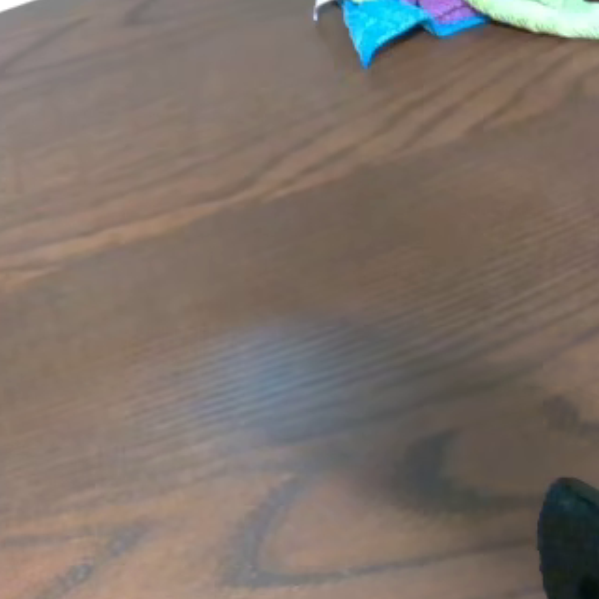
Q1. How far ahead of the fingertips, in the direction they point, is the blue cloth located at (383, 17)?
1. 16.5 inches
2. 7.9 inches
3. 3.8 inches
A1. 1

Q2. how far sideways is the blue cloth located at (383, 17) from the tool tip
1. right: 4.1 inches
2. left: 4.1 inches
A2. 1

